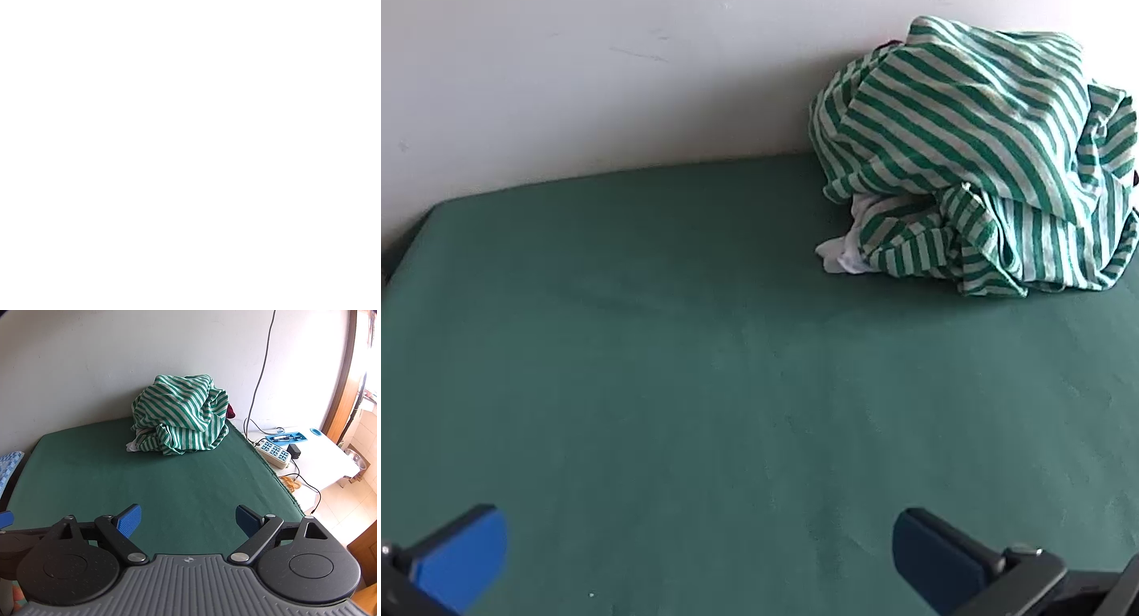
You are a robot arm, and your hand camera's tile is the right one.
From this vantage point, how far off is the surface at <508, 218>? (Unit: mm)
Roughly 576mm from the viewpoint.
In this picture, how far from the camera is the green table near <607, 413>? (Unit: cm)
That's 37.5cm.
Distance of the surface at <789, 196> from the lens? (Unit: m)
Roughly 0.572m.
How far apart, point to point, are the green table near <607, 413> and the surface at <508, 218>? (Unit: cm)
The distance is about 30.5cm.
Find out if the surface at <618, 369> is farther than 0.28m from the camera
yes
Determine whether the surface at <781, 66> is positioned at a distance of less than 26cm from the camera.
no
